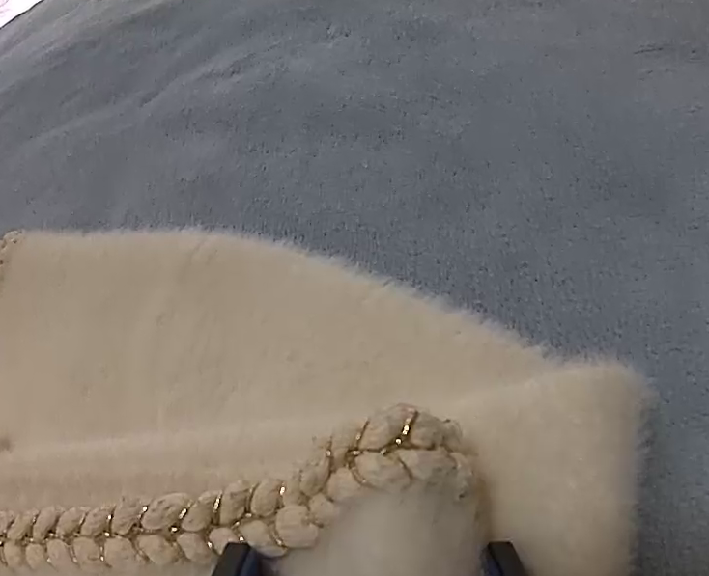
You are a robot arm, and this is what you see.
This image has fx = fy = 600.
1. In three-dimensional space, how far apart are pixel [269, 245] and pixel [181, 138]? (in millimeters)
approximately 123 millimeters
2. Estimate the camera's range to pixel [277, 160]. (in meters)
approximately 0.234 meters
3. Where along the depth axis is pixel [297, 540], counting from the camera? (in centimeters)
approximately 10.7 centimeters
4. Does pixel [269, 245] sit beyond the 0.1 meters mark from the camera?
yes
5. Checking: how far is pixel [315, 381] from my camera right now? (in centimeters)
approximately 14.8 centimeters
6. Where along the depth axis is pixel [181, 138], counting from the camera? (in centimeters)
approximately 27.9 centimeters
